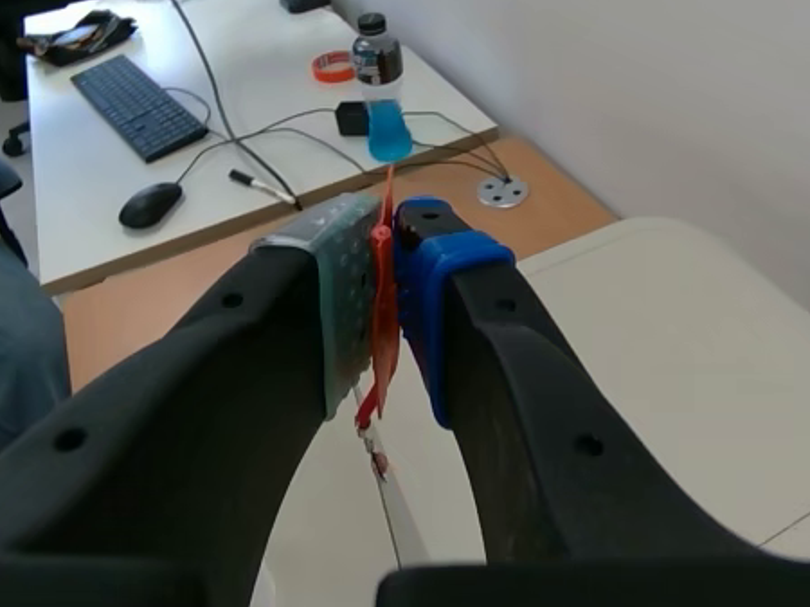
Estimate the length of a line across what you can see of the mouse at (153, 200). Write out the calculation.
Physical span ≈ 8.8 cm
Edge pixels: (128, 227), (171, 183)
Span in pixels = √((171 - 128)² + (227 - 183)²) = 62 px
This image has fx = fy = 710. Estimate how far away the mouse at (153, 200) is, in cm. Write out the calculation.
Distance = focal length · physical span / span in pixels = 710 · 8.8 / 62 = 100.8 cm
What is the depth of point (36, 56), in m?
1.424
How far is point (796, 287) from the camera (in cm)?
71.1
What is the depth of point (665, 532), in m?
0.056
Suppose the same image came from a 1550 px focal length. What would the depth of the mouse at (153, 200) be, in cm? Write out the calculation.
Distance = focal length · physical span / span in pixels = 1550 · 8.8 / 62 = 220.0 cm
